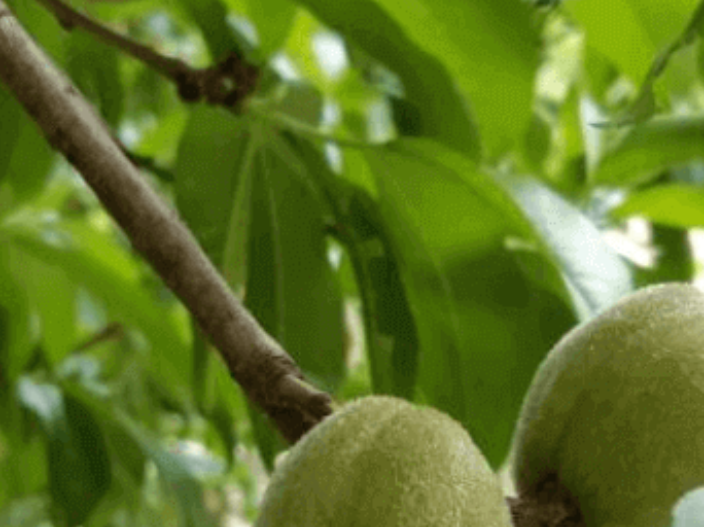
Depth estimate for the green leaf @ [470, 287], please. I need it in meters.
Roughly 0.349 meters.
